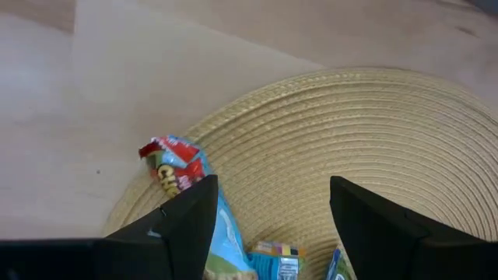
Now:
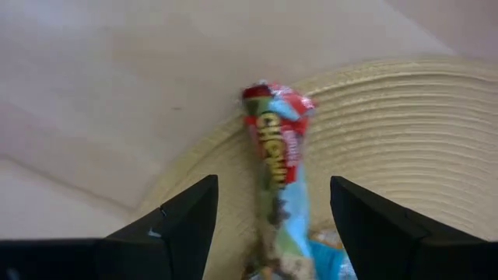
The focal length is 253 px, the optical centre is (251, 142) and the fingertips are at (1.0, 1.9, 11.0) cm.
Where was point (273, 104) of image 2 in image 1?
[166, 157]
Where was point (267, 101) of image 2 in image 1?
[161, 155]
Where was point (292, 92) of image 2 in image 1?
[177, 143]
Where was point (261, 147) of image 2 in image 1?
[169, 191]
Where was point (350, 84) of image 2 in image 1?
[240, 115]
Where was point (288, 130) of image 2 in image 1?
[182, 176]
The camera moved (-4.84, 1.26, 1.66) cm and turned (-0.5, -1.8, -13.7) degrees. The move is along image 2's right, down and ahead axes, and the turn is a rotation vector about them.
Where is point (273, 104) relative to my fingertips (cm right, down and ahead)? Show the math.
Same point in image 1: (166, 157)
Lens distortion: small
Corrected for the turn = (166, 157) rotated by (0.5, 1.8, 13.7) degrees = (174, 135)
Disparity in x = 174 − 273 = -99 px
Pixels from centre = 174 − 251 = -77 px
Depth = (focal length × move right − pixels from centre × move ahead) ÷ disparity = (253 × (-4.84) − (-77) × 1.66) ÷ (-99) = (-1224.52 − (-127.82)) ÷ (-99) = -1096.7 ÷ (-99) = 11.1 cm
Right of the camera = (x − centre x) × depth ÷ focal length = (273 − 251) × 11.1 ÷ 253 = 1.0 cm
Down from the camera = (y − centre y) × depth ÷ focal length = (104 − 142) × 11.1 ÷ 253 = -1.7 cm
Offset = (right, down, depth) − fingertips = (1.0, -1.7, 11.1) − (1.0, 1.9, 11.0) = (0.0, -3.6, 0.1) cm
Between the fingers? no
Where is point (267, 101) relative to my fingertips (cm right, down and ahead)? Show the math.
Same point in image 1: (161, 155)
Lens distortion: small
Corrected for the turn = (161, 155) rotated by (0.5, 1.8, 13.7) degrees = (170, 132)
Disparity in x = 170 − 267 = -97 px
Pixels from centre = 170 − 251 = -81 px
Depth = (focal length × move right − pixels from centre × move ahead) ÷ disparity = (253 × (-4.84) − (-81) × 1.66) ÷ (-97) = (-1224.52 − (-134.46)) ÷ (-97) = -1090.06 ÷ (-97) = 11.2 cm
Right of the camera = (x − centre x) × depth ÷ focal length = (267 − 251) × 11.2 ÷ 253 = 0.7 cm
Down from the camera = (y − centre y) × depth ÷ focal length = (101 − 142) × 11.2 ÷ 253 = -1.8 cm
Offset = (right, down, depth) − fingertips = (0.7, -1.8, 11.2) − (1.0, 1.9, 11.0) = (-0.3, -3.7, 0.2) cm
Between the fingers? no
